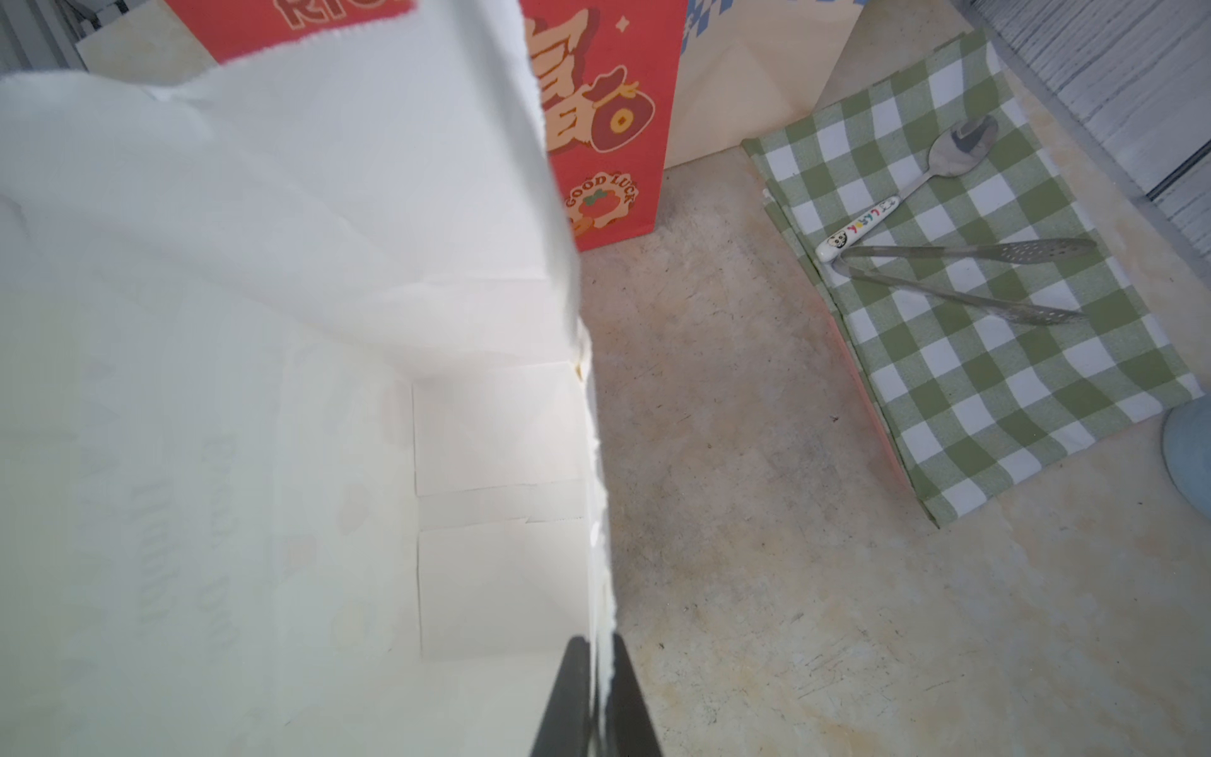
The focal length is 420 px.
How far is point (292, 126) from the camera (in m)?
0.09
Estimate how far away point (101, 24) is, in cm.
40.2
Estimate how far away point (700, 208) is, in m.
0.36
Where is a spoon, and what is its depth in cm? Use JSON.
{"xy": [960, 148], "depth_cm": 34.7}
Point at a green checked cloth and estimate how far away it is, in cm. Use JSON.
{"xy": [994, 395], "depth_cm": 32.2}
